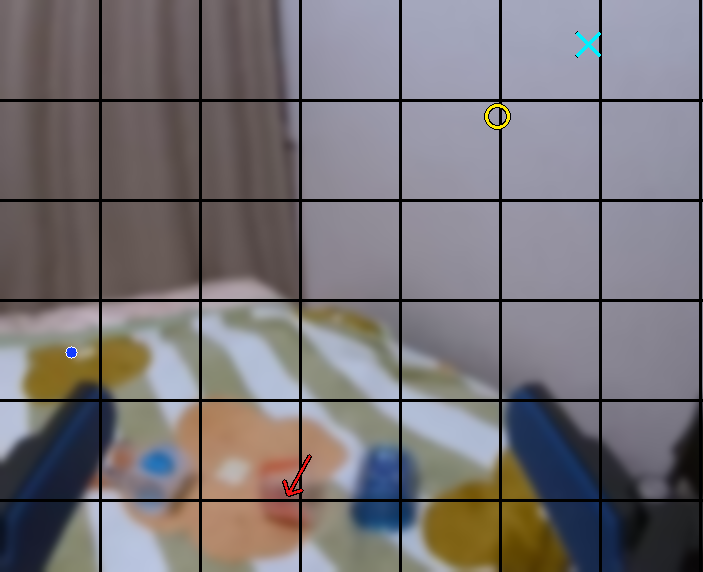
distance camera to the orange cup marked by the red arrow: 15.7 in
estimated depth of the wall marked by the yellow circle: 28.6 in
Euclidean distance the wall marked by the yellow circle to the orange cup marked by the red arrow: 25.6 in
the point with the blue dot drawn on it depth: 27.0 in
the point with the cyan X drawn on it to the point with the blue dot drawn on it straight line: 37.6 in
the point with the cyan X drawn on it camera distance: 21.9 in
